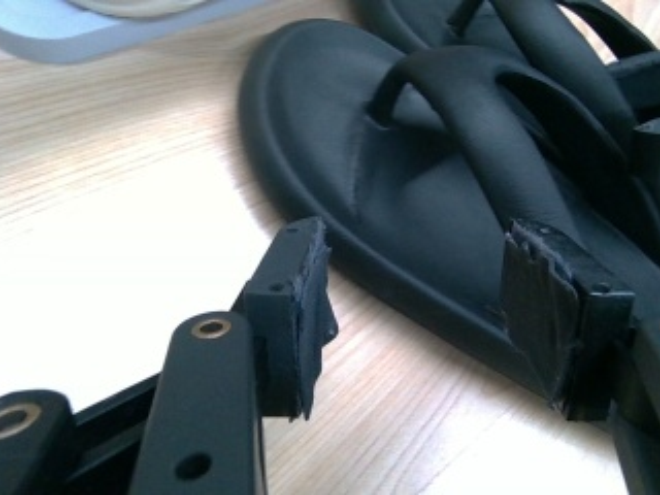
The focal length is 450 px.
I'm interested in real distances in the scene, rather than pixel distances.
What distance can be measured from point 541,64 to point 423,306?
11.4 cm

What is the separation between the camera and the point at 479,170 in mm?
145

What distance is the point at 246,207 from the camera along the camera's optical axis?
0.579 feet

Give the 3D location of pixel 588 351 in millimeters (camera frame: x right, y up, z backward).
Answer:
(45, -18, -73)

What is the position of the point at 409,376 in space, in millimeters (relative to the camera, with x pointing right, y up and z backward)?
(31, -50, -172)

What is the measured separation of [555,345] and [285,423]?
0.100m

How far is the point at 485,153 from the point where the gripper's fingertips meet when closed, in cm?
5.7

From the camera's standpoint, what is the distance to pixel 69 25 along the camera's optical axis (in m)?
0.168

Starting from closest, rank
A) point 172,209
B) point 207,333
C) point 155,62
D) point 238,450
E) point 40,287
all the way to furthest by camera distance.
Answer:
point 238,450
point 207,333
point 40,287
point 172,209
point 155,62

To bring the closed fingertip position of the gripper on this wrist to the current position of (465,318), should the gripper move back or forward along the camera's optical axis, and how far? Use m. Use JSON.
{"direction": "forward", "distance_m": 0.059}

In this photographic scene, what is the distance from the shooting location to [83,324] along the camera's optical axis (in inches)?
5.66

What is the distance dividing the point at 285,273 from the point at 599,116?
0.163m

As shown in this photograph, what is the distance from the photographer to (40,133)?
6.37 inches

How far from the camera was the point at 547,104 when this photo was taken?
176 mm

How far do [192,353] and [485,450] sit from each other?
14.6cm

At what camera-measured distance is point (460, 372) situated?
180mm

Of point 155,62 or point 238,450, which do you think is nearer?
point 238,450

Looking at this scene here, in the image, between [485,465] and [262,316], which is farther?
[485,465]

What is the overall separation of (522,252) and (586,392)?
0.102ft

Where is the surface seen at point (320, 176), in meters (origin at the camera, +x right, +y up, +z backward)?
(-0.003, 0.028, -0.176)

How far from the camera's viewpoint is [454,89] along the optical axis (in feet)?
0.513

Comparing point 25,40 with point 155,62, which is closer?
point 25,40

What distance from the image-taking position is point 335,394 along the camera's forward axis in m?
0.160

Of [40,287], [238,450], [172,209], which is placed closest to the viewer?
[238,450]

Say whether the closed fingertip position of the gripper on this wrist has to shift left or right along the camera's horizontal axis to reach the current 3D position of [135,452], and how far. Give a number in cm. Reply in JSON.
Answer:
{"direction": "left", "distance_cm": 4.8}

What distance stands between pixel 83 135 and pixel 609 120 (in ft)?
0.669

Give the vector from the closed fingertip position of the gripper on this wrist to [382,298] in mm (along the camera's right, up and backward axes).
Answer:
(1, -14, -66)
